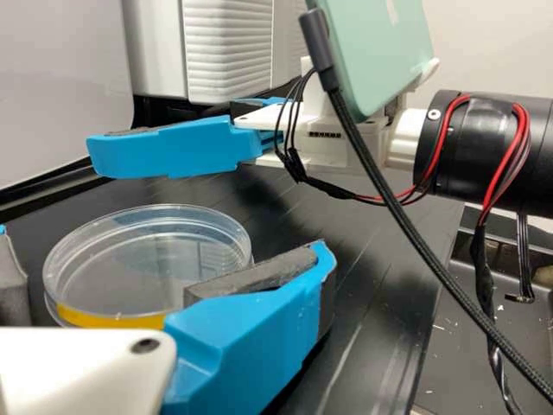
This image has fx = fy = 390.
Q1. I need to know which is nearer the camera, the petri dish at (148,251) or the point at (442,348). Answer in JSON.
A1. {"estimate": "petri dish at (148,251)"}

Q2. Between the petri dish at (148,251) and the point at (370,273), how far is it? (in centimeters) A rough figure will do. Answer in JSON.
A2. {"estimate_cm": 11}

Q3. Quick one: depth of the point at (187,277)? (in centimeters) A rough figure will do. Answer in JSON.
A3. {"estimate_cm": 16}

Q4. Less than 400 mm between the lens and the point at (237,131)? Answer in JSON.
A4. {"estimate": true}

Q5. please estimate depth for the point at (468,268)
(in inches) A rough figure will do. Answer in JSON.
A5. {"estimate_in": 19}

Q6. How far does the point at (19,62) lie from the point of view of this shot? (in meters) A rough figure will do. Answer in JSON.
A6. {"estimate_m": 0.25}

